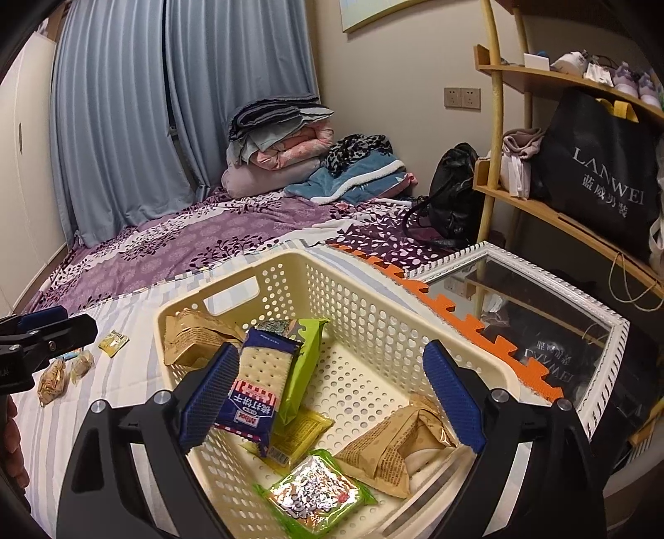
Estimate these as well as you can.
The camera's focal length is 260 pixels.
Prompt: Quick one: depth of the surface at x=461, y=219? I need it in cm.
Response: 68.8

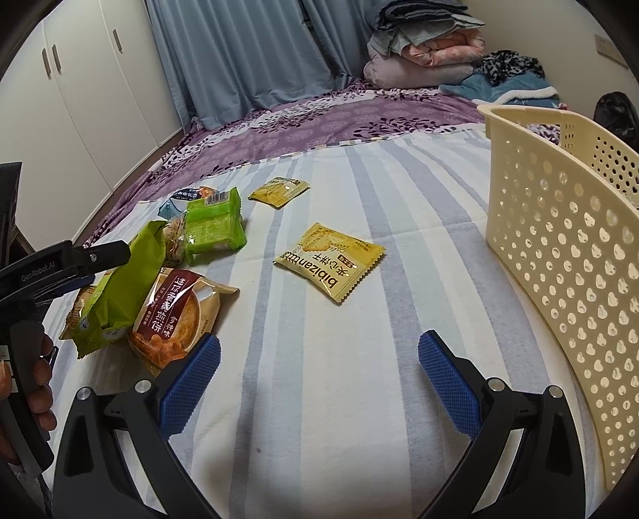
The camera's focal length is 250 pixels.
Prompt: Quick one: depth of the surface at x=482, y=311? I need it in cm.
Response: 13.0

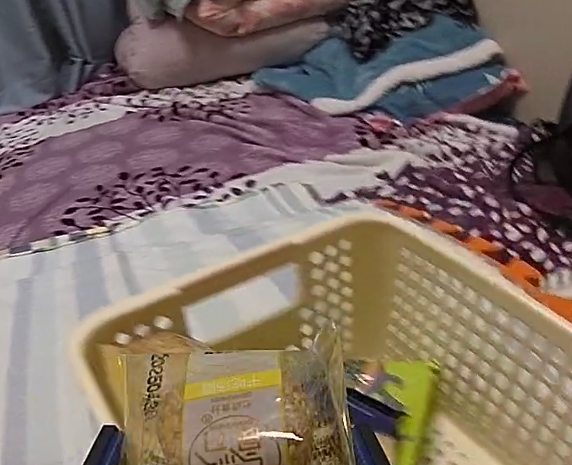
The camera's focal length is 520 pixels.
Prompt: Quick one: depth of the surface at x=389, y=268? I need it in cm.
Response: 30.6

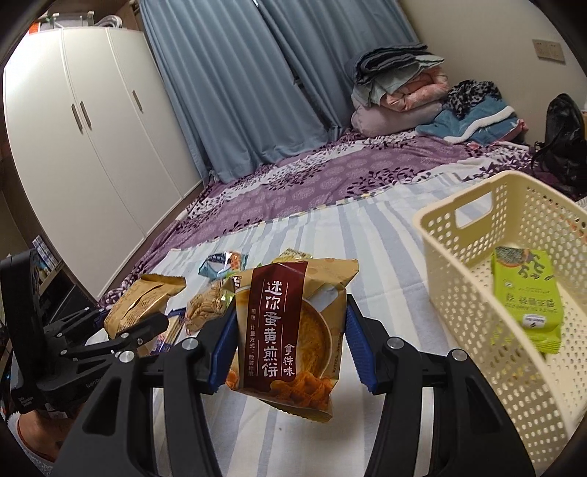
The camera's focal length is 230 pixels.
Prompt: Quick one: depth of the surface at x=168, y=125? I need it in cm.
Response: 125.3

